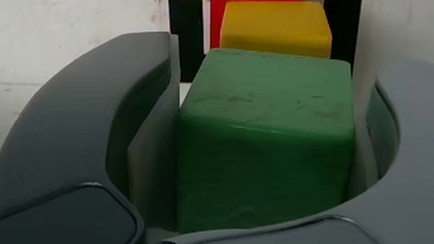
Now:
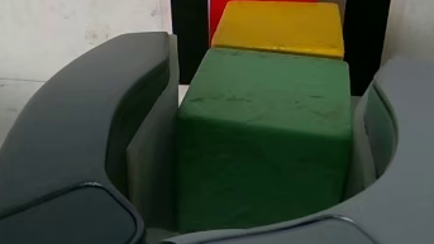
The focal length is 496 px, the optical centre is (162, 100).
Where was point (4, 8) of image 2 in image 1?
[12, 16]
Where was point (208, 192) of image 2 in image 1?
moved
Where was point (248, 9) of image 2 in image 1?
[246, 7]
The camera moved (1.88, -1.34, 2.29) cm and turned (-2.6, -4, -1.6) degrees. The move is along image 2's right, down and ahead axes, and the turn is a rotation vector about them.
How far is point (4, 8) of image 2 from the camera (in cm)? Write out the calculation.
Same point in image 1: (12, 16)
Lens distortion: small
Corrected for the turn = (12, 16) rotated by (2.6, 4, 1.6) degrees = (51, -9)
Parallax in x = 51 - 4 = 47 px
Pixels from centre = 51 - 162 = -111 px
Depth = (focal length * move right - pixels from centre * move ahead) / parallax = (496 * 1.88 - (-111) * 2.29) / 47 = (932.48 - (-254.19)) / 47 = 1186.67 / 47 = 25.2 cm
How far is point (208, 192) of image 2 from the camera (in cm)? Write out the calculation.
Same point in image 1: it moved, so can't triangulate
Estimated depth ≈ 11.5 cm
